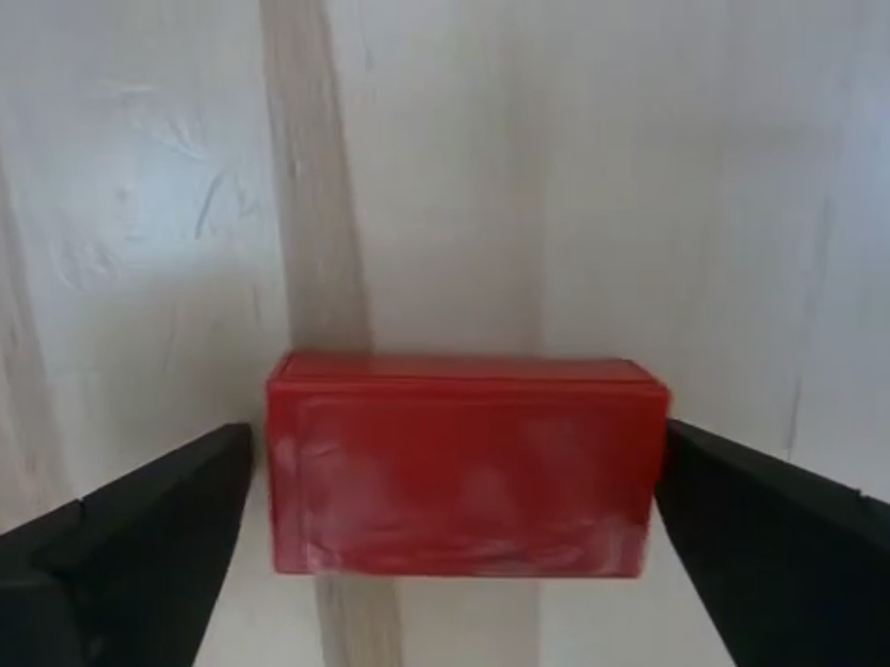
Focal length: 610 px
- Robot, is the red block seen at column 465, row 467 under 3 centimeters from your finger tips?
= yes
